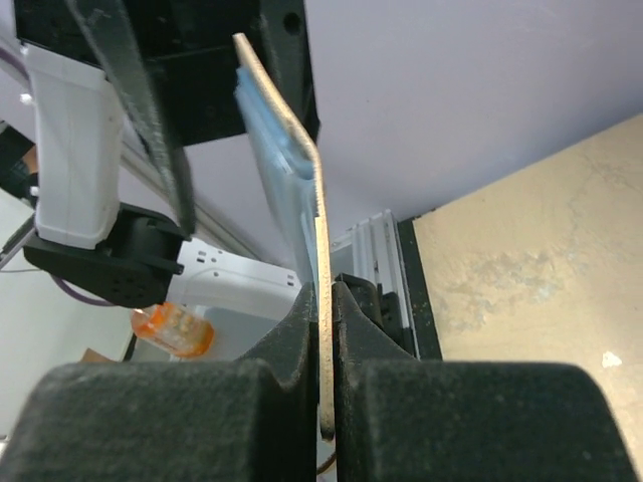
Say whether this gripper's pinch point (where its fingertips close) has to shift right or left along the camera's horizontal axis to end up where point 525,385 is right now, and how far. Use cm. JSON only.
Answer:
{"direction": "right", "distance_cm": 1.8}

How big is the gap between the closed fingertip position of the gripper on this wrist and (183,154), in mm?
104

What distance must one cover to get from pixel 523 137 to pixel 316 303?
64.2 cm

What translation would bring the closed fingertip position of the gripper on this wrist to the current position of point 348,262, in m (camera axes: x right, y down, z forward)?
(0.039, 0.015, 0.610)

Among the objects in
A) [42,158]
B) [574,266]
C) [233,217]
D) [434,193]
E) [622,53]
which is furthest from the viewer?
[233,217]

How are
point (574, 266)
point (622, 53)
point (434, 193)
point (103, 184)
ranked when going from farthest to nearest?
point (434, 193)
point (622, 53)
point (574, 266)
point (103, 184)

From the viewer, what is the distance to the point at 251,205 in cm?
75.6

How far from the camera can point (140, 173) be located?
2.201 ft

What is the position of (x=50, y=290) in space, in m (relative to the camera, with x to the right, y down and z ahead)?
(-1.769, 0.283, 2.486)

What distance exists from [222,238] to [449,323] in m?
0.459

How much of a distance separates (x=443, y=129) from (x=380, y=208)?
0.196 m

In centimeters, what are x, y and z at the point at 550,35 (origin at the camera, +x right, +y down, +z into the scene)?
(30.2, -28.7, 53.0)

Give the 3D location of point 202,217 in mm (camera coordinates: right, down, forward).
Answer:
(-238, -55, 746)

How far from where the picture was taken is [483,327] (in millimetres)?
523

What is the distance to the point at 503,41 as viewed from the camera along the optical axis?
538 mm

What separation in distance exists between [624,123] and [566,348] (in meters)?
0.374

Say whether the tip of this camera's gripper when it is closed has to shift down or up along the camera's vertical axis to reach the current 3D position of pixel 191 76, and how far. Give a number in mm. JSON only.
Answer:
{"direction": "up", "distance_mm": 101}

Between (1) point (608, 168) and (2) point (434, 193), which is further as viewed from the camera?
(2) point (434, 193)

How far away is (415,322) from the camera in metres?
0.596

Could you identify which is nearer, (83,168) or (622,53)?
(83,168)

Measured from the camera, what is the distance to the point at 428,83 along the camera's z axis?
0.582 m

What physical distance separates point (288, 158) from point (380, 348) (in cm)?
8.3

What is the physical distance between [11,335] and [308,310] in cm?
284.4

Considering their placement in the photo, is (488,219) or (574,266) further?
(488,219)

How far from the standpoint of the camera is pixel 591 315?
453 mm

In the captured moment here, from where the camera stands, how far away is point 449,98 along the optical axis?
0.596 m

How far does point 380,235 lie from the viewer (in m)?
0.753
